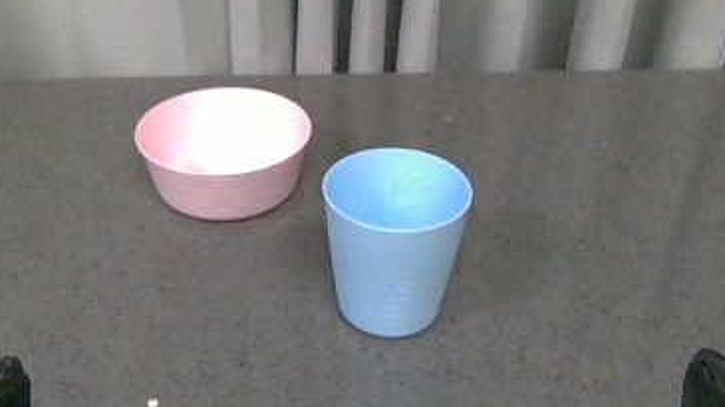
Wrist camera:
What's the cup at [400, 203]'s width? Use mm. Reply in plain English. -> The real width of the cup at [400, 203] is roughly 65 mm.
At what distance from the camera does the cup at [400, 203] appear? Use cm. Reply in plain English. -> Seen from the camera, the cup at [400, 203] lies at a depth of 45 cm.
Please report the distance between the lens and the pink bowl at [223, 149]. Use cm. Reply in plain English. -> The distance from the camera to the pink bowl at [223, 149] is 59 cm.
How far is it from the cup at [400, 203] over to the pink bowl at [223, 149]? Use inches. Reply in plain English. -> Between the cup at [400, 203] and the pink bowl at [223, 149], the distance is 7 in.
